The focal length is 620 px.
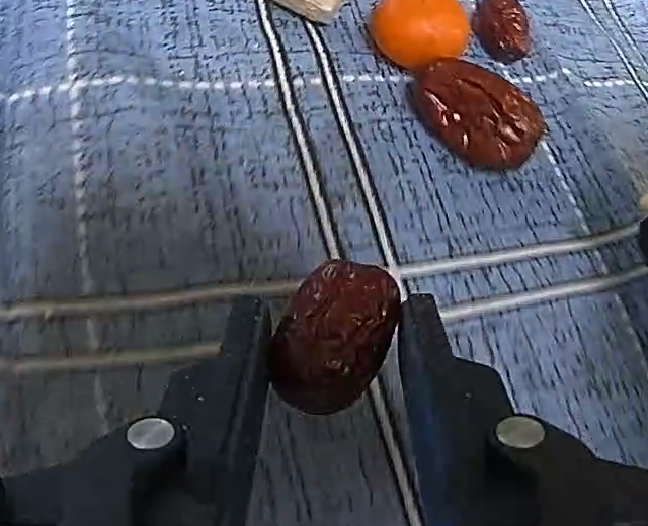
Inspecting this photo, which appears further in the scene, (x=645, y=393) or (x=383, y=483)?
(x=645, y=393)

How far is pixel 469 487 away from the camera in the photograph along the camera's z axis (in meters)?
0.07

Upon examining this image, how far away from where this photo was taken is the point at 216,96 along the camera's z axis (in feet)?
0.61

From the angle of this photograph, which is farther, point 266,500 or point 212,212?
point 212,212

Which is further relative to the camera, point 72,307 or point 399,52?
point 399,52

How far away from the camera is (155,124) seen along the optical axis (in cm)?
17.6

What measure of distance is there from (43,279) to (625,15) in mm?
271

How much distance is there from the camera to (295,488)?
0.478 feet

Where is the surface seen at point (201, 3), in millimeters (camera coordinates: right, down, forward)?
(-44, -90, 202)

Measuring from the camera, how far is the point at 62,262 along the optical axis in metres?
0.15

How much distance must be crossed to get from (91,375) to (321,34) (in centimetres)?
13.7

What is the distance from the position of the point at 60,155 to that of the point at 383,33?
0.366 feet

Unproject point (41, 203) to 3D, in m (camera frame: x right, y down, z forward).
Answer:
(-0.078, -0.014, 0.159)

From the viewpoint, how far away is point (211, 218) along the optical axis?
0.17 metres

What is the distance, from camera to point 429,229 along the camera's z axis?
0.18 metres

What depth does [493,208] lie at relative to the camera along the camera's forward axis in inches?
7.55

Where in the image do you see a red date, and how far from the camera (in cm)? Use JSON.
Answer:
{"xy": [336, 347], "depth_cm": 11.3}

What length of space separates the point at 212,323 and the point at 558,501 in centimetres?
10.8
